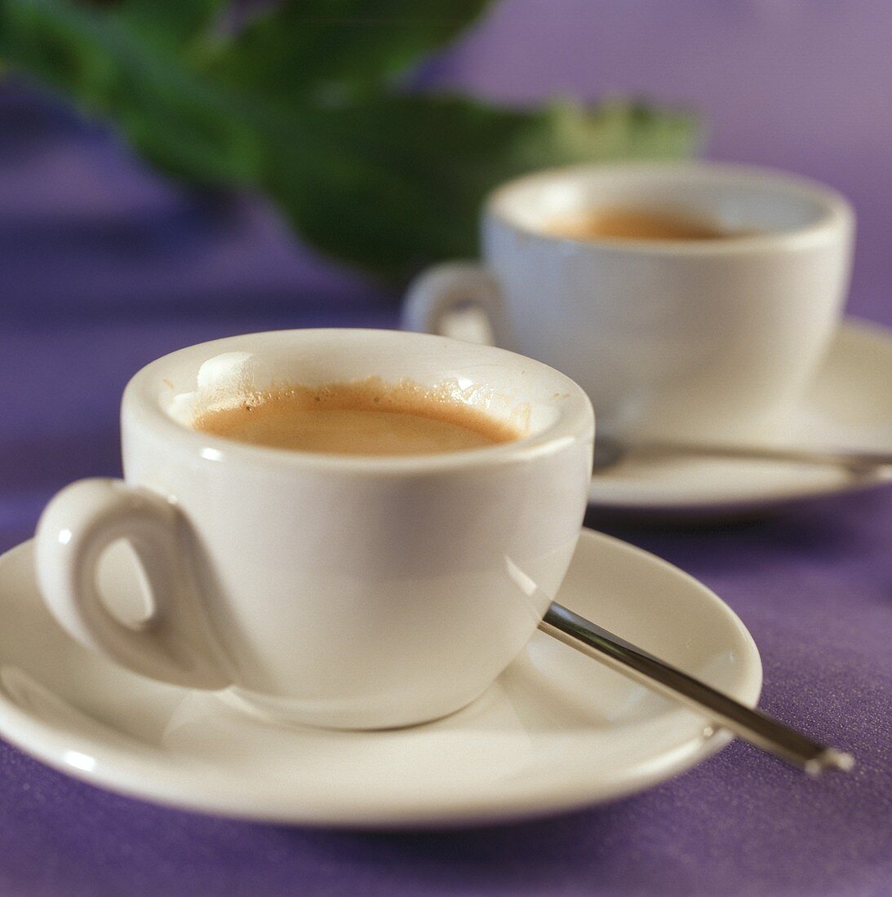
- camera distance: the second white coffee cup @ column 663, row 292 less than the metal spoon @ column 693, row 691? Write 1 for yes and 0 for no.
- 0
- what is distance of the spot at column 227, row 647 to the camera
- 26.1 centimetres
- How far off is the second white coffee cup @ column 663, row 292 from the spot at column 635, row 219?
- 8.0 centimetres
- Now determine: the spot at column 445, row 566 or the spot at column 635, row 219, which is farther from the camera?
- the spot at column 635, row 219
